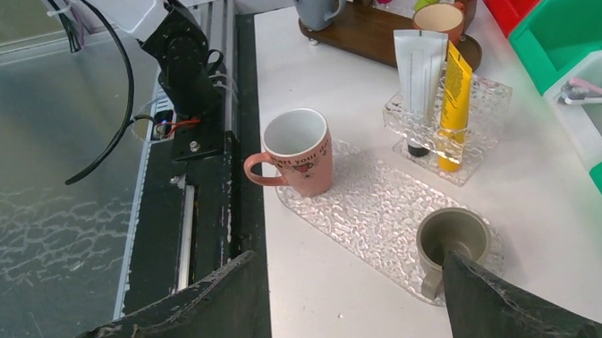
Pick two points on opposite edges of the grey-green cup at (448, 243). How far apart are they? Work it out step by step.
Real size ~ 7.2 cm
Edge pixels: (421, 264), (481, 218)
Size in the image = sqrt((481 - 421)**2 + (264 - 218)**2) = 76 px
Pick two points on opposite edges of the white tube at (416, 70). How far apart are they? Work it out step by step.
Real size ~ 8.5 cm
Edge pixels: (412, 114), (421, 30)
Size in the image = sqrt((421 - 412)**2 + (114 - 30)**2) = 84 px
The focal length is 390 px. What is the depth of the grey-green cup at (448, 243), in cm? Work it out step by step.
Distance from the camera = focal length * real size / size in the image = 390 * 7.2 / 76 = 36.9 cm
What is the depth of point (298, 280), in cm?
40.9
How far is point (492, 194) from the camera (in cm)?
43.5
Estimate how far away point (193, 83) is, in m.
0.505
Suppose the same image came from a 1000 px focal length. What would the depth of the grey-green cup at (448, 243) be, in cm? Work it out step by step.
Distance from the camera = focal length * real size / size in the image = 1000 * 7.2 / 76 = 94.7 cm
